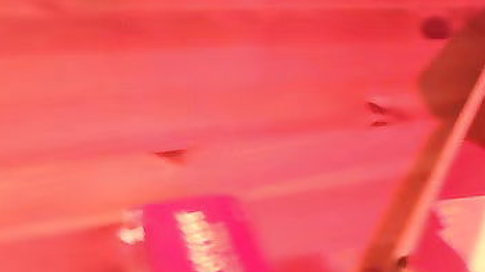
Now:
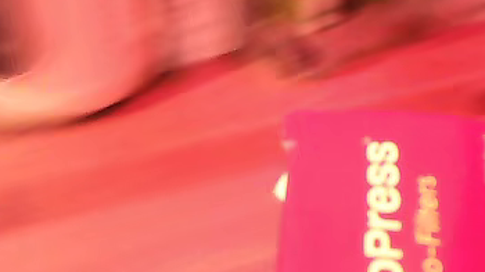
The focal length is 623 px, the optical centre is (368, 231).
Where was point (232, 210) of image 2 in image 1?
[158, 83]
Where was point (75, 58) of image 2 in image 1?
out of view
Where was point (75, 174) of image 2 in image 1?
out of view
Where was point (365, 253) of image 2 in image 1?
moved
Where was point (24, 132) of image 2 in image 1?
out of view
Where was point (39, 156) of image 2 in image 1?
out of view
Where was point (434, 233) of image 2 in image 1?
moved
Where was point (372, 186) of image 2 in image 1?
moved
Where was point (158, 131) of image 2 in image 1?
out of view
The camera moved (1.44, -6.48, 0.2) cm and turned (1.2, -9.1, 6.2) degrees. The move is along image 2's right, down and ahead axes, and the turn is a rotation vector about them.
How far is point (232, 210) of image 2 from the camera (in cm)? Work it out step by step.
Same point in image 1: (158, 83)
Lens distortion: small
Without the rotation = (158, 83) rotated by (-1.2, 9.1, -6.2) degrees = (251, 120)
Disparity in y = 120 - 210 = -90 px
Pixels from centre = 120 - 231 = -111 px
Depth = (focal length * move down - pixels from centre * move ahead) / disparity = (623 * (-6.48) - (-111) * 0.2) / (-90) = (-4037.04 - (-22.2)) / (-90) = -4014.84 / (-90) = 44.6 cm
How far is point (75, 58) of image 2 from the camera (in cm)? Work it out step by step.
Same point in image 1: out of view, so can't triangulate
Depth by eye: about 46.0 cm
